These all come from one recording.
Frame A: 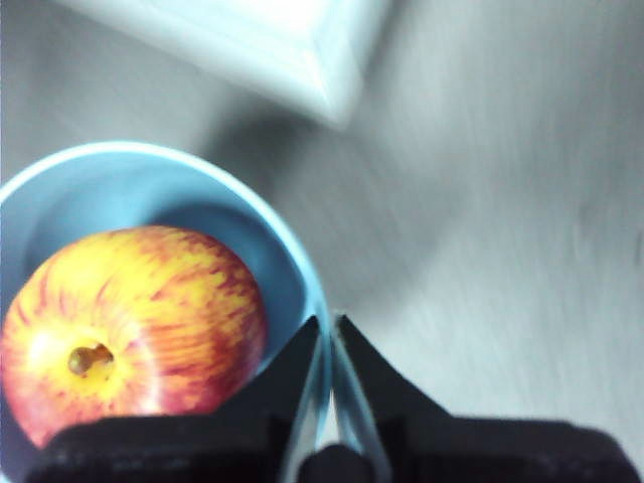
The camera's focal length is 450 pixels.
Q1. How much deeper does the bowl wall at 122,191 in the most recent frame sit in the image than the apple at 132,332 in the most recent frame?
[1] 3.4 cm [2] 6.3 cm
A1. 1

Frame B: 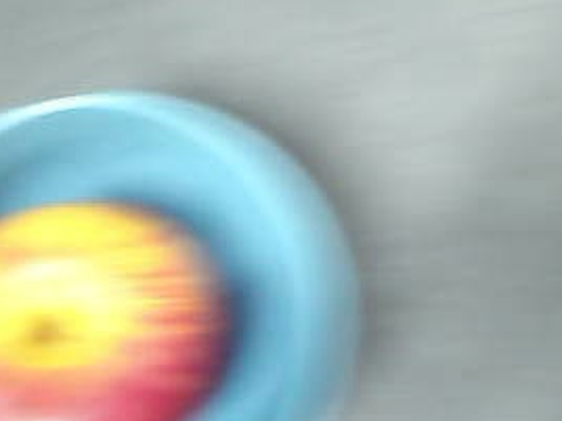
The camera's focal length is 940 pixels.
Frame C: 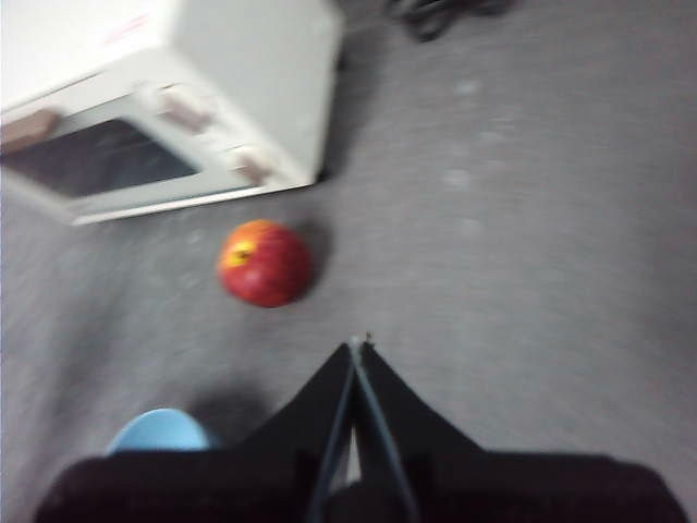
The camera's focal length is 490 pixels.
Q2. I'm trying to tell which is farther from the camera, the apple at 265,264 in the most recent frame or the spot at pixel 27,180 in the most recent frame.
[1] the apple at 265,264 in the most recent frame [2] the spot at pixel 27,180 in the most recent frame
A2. 2

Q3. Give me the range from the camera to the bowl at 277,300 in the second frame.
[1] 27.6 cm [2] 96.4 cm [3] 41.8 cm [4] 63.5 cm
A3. 1

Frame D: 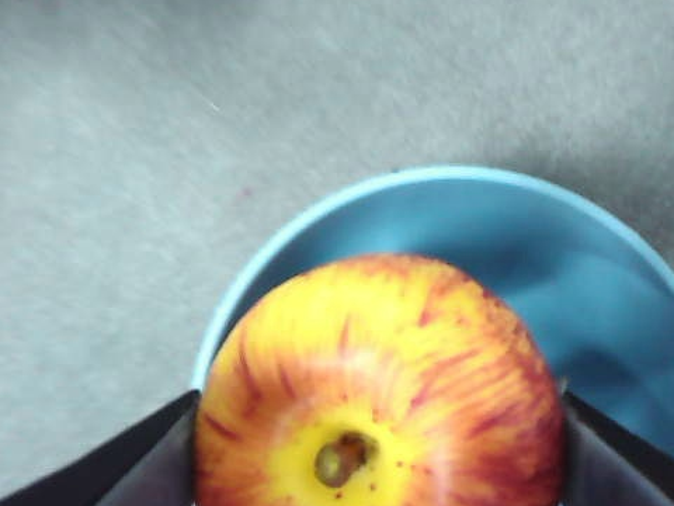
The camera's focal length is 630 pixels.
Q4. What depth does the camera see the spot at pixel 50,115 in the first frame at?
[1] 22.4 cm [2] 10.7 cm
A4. 1

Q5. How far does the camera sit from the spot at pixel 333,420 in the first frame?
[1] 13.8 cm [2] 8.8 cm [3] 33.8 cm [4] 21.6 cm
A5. 4

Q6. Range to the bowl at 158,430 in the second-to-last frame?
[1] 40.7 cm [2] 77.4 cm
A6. 1

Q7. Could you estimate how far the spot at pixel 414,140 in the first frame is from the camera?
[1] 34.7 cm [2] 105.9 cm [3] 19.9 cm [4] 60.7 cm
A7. 3

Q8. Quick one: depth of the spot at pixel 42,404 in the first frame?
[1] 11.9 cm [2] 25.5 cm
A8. 1

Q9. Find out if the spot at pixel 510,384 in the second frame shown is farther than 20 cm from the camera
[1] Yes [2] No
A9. 1

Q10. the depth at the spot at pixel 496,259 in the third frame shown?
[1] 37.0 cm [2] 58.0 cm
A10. 1

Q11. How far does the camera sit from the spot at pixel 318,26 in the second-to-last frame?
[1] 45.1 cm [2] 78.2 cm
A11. 1

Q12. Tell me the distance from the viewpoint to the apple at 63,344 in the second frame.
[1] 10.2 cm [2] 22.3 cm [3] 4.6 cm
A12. 2

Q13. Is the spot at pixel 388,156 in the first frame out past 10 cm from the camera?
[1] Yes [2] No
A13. 1

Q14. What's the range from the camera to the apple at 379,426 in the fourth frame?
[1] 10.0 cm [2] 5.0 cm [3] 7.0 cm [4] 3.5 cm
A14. 1

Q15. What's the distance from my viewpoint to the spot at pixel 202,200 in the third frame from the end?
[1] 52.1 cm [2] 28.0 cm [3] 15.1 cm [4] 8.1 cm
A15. 2

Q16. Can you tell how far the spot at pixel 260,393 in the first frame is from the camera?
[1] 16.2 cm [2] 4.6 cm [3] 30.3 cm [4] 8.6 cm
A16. 4

